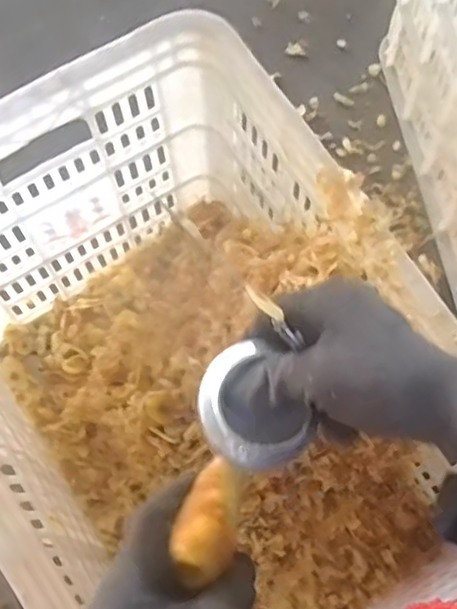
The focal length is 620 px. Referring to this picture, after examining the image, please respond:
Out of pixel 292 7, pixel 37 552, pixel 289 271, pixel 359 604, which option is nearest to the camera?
pixel 37 552

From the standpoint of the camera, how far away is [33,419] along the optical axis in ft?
2.287

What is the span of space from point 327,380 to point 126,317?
459 mm

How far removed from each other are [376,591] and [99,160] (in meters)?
0.513

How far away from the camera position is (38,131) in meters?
0.567

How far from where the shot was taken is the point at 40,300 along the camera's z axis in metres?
0.743

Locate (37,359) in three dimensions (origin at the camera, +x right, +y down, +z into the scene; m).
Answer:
(-0.224, 0.070, 0.734)

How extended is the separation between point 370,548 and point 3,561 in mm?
390

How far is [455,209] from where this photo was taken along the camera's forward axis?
0.748 meters

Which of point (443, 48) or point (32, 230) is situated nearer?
point (32, 230)

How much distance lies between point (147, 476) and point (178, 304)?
192mm

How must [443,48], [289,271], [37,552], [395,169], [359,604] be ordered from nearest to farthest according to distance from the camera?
[37,552] → [289,271] → [359,604] → [443,48] → [395,169]

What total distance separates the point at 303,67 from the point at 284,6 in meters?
0.095

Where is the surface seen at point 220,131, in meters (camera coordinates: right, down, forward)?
(-0.008, -0.157, 0.653)

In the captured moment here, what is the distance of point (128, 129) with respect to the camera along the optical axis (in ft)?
2.050

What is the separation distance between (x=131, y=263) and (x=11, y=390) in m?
0.204

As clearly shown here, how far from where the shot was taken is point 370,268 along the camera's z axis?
0.501 meters

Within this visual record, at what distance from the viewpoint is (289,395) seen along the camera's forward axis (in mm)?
291

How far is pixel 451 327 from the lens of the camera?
45.5cm

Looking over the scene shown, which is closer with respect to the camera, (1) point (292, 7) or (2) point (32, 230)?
(2) point (32, 230)

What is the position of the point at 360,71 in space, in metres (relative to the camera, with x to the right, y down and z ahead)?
(0.175, -0.292, 0.912)

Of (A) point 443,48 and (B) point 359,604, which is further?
(A) point 443,48

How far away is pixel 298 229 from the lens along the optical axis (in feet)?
1.995
